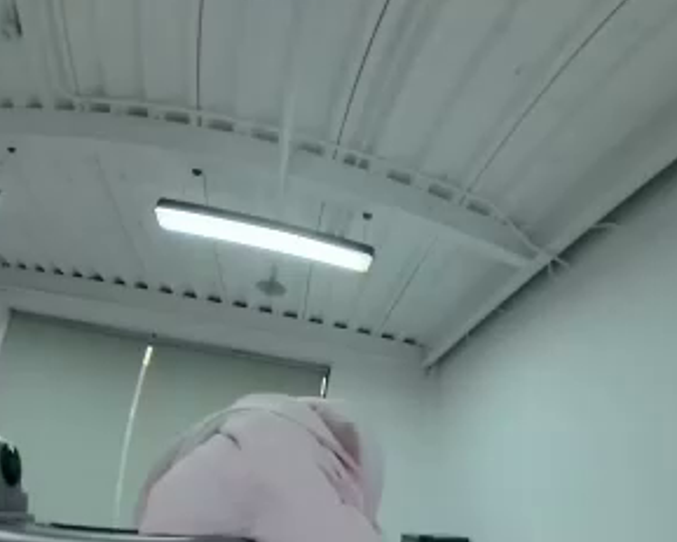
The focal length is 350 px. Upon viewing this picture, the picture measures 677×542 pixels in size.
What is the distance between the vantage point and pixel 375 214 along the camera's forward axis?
81.07 inches

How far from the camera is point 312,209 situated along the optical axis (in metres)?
2.370

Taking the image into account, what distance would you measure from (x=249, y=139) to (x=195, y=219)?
1.569 ft

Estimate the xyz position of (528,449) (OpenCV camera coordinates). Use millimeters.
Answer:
(1018, 977, 1612)

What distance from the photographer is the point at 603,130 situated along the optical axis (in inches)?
55.00

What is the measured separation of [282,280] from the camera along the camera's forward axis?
3.076 metres

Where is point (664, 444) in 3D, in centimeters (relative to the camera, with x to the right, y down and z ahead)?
(115.5, 57.6, 80.2)

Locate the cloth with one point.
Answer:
(272, 498)

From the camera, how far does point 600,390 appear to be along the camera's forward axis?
1241 mm

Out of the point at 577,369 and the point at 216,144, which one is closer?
the point at 577,369

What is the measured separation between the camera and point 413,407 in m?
3.194

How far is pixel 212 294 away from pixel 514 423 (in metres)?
2.813

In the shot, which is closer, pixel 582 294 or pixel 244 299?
pixel 582 294

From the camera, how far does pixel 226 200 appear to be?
2.460m

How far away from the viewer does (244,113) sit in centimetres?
193.6

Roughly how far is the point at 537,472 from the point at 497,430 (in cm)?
53.1

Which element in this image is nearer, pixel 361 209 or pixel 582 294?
pixel 582 294

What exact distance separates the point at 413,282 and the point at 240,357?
182.7cm
